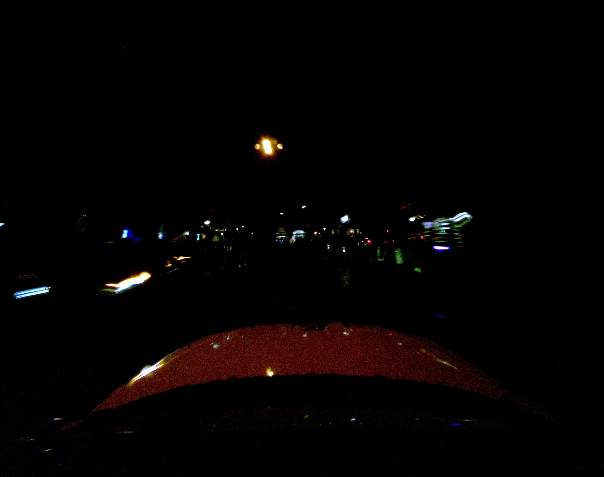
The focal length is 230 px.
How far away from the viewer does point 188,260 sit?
5.25 metres

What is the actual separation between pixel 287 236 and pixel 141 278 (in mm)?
28128

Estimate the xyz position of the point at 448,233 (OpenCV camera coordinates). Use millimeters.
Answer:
(4915, -124, 7806)

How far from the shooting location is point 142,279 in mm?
4058

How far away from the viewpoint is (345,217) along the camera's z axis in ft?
75.4

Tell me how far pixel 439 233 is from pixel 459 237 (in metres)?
1.01

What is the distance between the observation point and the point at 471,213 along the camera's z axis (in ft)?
22.3

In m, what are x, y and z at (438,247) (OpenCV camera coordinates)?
(4.92, 0.37, 8.38)

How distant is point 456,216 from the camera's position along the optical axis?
771cm

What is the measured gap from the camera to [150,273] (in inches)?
165

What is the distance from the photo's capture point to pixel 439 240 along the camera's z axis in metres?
8.79

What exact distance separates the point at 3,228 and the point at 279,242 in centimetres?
2488

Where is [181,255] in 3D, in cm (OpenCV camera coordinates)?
(-285, 42, 515)

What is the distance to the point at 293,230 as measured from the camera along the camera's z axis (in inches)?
1341

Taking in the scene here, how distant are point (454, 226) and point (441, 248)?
91cm

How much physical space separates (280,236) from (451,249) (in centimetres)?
2584

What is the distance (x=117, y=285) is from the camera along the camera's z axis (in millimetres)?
3707
